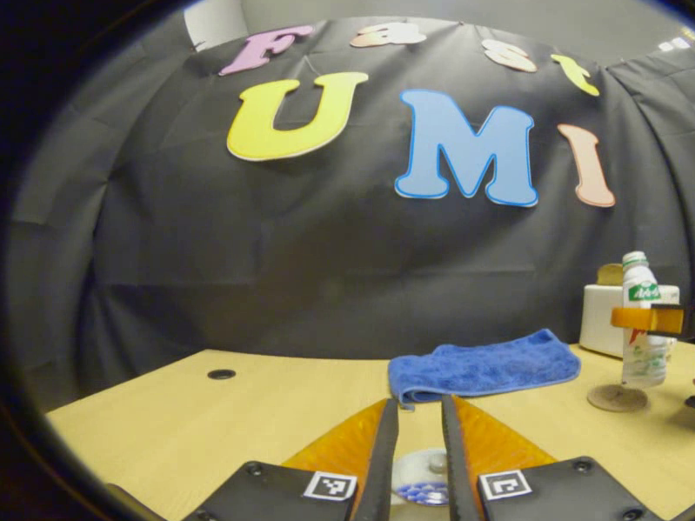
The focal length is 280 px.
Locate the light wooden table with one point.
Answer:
(205, 422)

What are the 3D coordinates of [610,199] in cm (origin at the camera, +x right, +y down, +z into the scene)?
(70.1, -22.2, 50.1)

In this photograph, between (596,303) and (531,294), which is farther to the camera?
(531,294)

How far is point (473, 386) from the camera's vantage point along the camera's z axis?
337mm

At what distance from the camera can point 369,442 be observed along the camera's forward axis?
0.089m

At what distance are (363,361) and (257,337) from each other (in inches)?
9.96

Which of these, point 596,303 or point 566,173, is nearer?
point 596,303

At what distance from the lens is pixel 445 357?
1.439ft

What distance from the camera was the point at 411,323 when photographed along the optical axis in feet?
1.849

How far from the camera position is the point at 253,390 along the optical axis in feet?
1.330

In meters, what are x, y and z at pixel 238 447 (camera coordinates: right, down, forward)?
(-0.144, 0.227, 0.231)

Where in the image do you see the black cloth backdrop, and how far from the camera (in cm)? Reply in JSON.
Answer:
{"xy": [274, 249], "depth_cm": 60.1}

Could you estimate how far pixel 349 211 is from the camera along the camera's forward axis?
0.584 meters

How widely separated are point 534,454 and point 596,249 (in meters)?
0.731

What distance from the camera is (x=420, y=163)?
0.568 m

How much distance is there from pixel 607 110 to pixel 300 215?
3.500ft

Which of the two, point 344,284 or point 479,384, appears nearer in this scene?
point 479,384

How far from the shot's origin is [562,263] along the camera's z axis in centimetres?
52.1

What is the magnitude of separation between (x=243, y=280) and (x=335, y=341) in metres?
0.257
